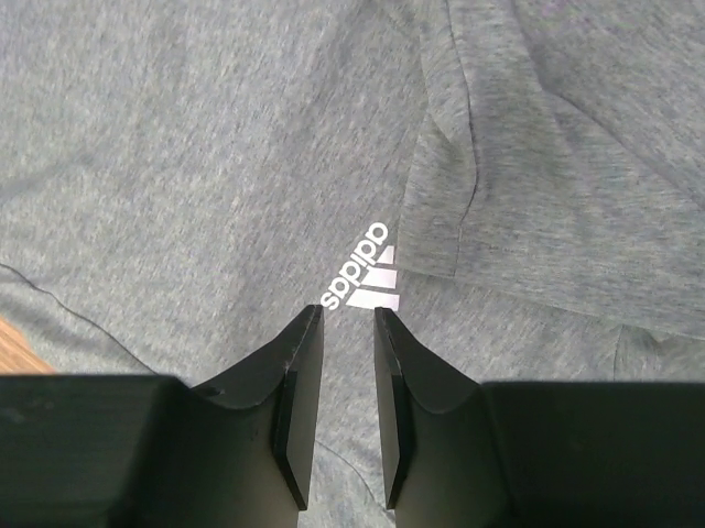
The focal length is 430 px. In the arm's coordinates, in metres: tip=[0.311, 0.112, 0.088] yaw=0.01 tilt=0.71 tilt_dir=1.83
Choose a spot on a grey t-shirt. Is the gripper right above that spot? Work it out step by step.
Grey t-shirt: at (216, 160)
Where the gripper would land: (379, 272)
Offset right in the picture ≈ -0.086 m
Offset up in the picture ≈ 0.056 m
Picture right, in the arm's axes = (cos(yaw), sin(yaw)) = (cos(0.01), sin(0.01)) = (1.000, 0.010)
Picture up, in the arm's axes = (-sin(yaw), cos(yaw)) = (-0.010, 1.000)
Move = offset right * picture right + offset up * picture up = -0.086 * (1.000, 0.010) + 0.056 * (-0.010, 1.000) = (-0.087, 0.055) m
Target = tip + move = (0.311, 0.112) + (-0.087, 0.055) = (0.224, 0.167) m
Distance to move = sqrt((-0.087)^2 + 0.055^2) = 0.103 m
Lined up (within 0.02 m)? 0.103 >= 0.02, so no
